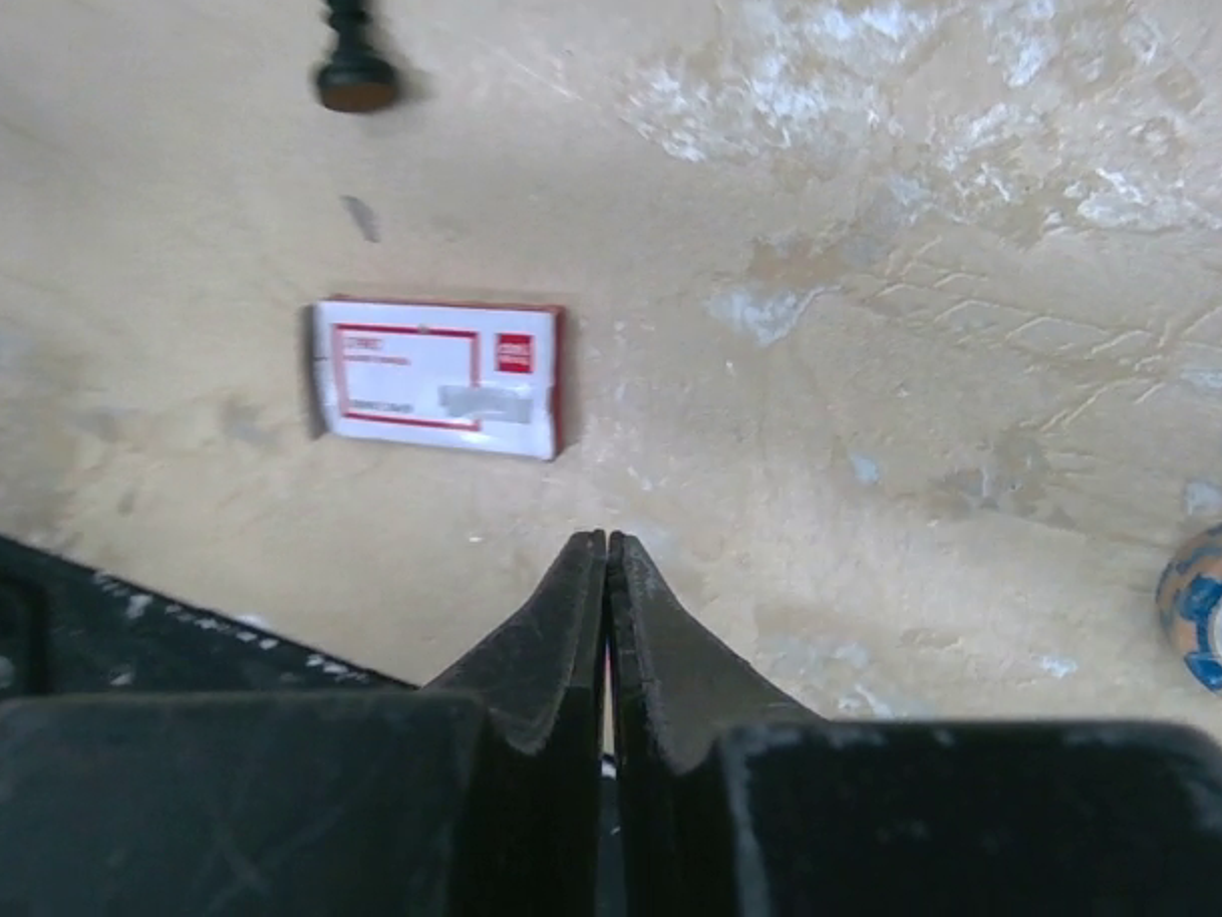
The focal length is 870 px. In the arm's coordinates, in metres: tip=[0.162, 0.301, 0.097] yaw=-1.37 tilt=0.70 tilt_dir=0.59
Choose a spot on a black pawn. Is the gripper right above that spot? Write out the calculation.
Black pawn: pixel (358, 75)
Going straight down, the gripper lands at: (708, 490)
Gap right in the image ~ -0.082 m
Gap up in the image ~ 0.104 m
Image right, in the arm's axes = (cos(yaw), sin(yaw)) = (cos(-1.37), sin(-1.37)) = (0.199, -0.980)
Image up, in the arm's axes = (-sin(yaw), cos(yaw)) = (0.980, 0.199)
Move = gap right * image right + gap up * image up = -0.082 * (0.199, -0.980) + 0.104 * (0.980, 0.199) = (0.086, 0.101) m
New position = tip + move = (0.162, 0.301) + (0.086, 0.101) = (0.248, 0.402) m
Distance to move = sqrt(0.086**2 + 0.101**2) = 0.133 m
Lined up (within 0.02 m)? 0.133 >= 0.02, so no
